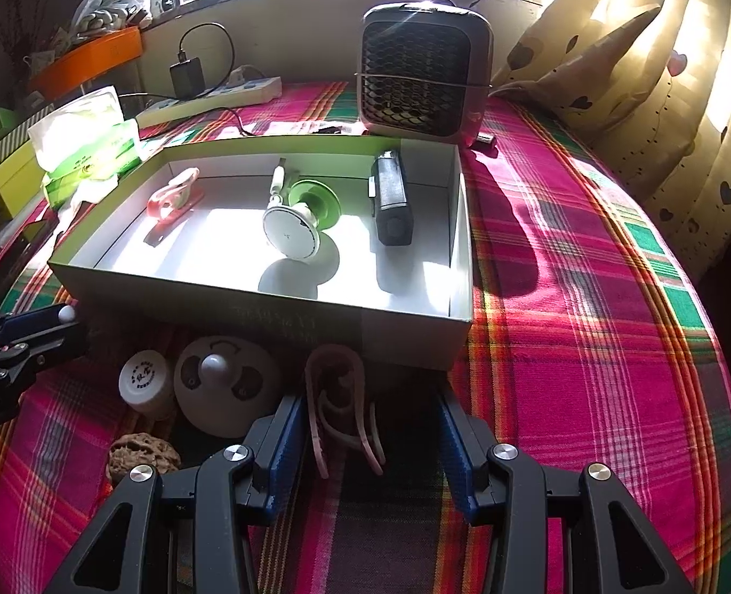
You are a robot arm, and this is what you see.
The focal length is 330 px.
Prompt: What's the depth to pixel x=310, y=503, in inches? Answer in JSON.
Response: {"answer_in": 3.9}

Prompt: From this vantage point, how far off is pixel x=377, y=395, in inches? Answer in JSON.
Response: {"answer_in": 5.0}

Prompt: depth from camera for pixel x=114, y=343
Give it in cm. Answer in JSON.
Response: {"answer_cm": 12.4}

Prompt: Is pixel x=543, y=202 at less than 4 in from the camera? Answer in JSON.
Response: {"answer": false}

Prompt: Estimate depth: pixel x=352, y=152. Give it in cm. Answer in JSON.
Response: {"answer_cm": 21.4}

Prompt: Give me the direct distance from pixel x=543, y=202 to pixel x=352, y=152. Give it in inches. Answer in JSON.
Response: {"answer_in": 5.9}

